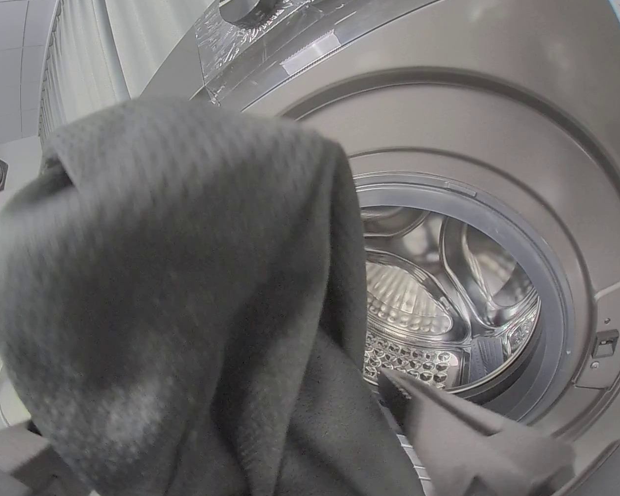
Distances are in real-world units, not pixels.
need distance pixel <45, 82> to pixel <437, 156>
About 376.7 cm.

need distance pixel <102, 85> to pixel <333, 70>
About 155.4 cm.

need distance pixel <69, 99> to pixel <47, 95>
About 121.2 cm.

Camera distance of pixel <333, 70>?
About 15.7 cm.

Of pixel <47, 95> and pixel <410, 363>, which is a longer way from the camera?
It's pixel <47, 95>.

Pixel <69, 99>: how much farther than pixel <437, 156>?
Looks like 108.9 cm.

whether pixel <102, 85> is farther from the viewer than pixel <45, 82>
(Y/N)
N

